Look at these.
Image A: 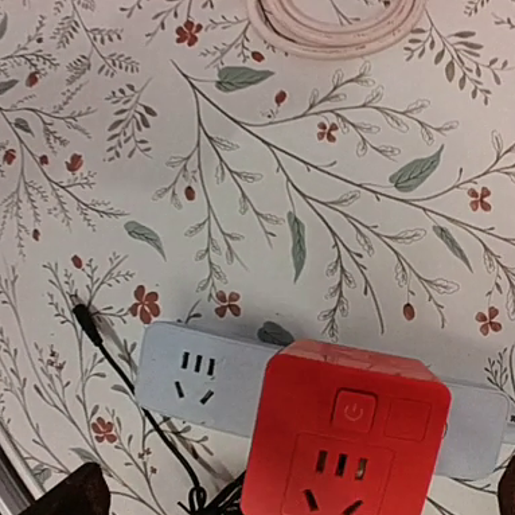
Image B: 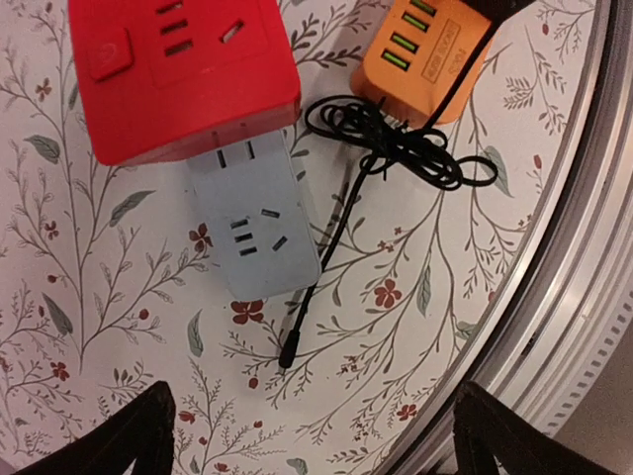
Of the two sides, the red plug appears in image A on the right.
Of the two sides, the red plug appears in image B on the left.
